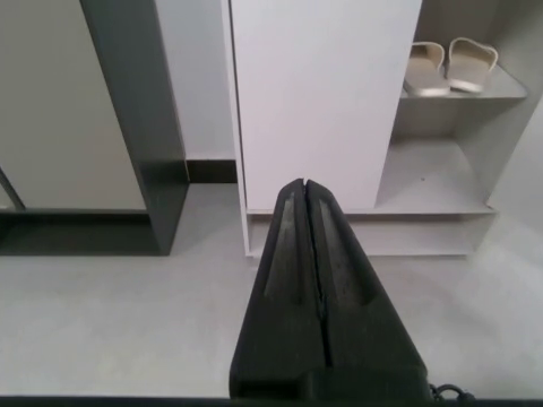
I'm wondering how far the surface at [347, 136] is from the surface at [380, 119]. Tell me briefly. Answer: About 5.5 centimeters.
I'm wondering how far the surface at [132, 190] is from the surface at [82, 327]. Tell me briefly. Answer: About 27.6 centimeters.
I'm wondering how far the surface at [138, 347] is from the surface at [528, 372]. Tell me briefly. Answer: About 68.6 centimeters.
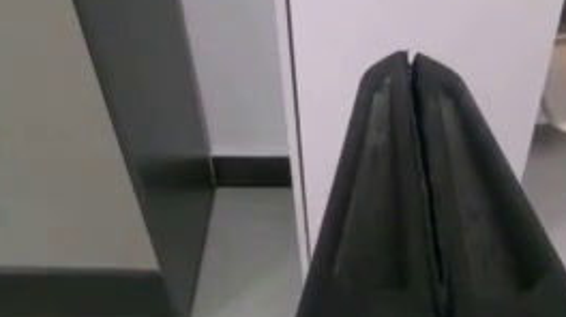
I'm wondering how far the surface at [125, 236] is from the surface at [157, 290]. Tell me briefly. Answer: About 15.9 centimeters.
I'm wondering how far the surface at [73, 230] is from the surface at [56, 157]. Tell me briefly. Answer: About 12.5 centimeters.
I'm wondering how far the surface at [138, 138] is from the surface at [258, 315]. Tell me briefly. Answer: About 37.2 centimeters.
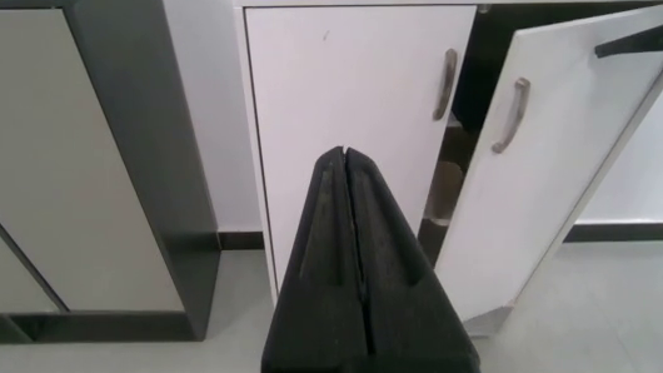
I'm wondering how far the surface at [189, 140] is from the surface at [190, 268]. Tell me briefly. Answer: About 25.5 centimeters.
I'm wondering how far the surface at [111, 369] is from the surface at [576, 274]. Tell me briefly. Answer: About 112.1 centimeters.
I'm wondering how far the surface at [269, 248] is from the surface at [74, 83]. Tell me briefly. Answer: About 36.7 centimeters.
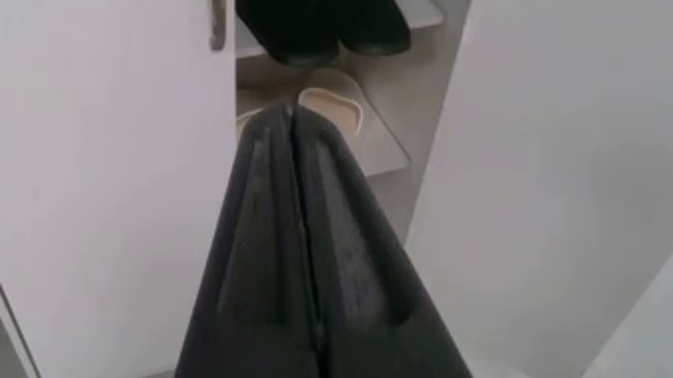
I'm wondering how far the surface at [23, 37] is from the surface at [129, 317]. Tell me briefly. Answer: About 36.6 centimeters.
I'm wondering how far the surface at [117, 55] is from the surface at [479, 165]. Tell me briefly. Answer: About 39.3 centimeters.
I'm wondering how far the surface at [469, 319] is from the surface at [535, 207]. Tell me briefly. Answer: About 22.3 centimeters.
